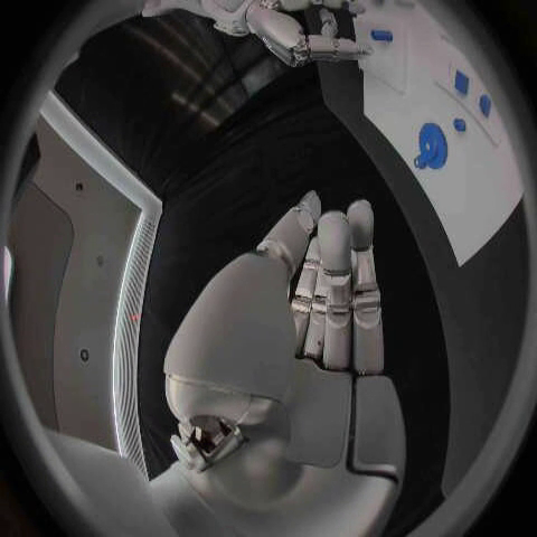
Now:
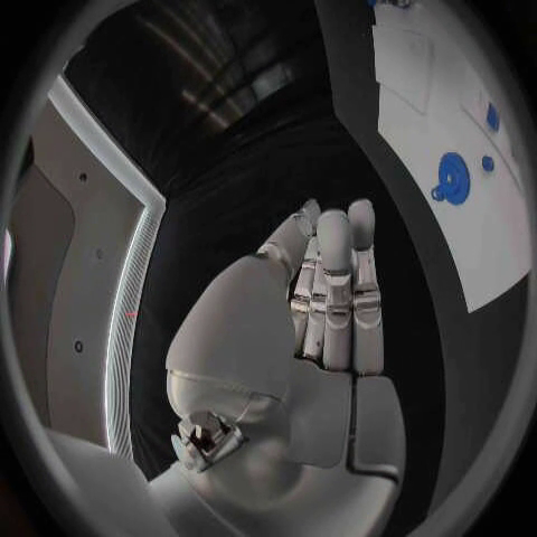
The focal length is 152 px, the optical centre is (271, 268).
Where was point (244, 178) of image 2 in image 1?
[239, 173]
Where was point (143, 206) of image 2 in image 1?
[140, 210]
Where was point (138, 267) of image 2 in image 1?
[139, 270]
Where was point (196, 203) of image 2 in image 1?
[193, 201]
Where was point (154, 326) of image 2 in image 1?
[159, 326]
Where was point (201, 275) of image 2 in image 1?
[203, 270]
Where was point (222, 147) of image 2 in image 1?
[215, 144]
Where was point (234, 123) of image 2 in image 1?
[225, 121]
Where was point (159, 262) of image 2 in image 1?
[159, 263]
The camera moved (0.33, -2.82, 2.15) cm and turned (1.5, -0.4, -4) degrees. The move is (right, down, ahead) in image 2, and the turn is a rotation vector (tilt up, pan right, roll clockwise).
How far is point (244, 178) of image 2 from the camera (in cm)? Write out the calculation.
Same point in image 1: (239, 173)
Lens distortion: too large to triangulate
Depth by eye ≈ 93.7 cm
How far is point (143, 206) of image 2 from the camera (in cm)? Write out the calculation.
Same point in image 1: (140, 210)
Lens distortion: too large to triangulate
Depth by eye ≈ 117.3 cm
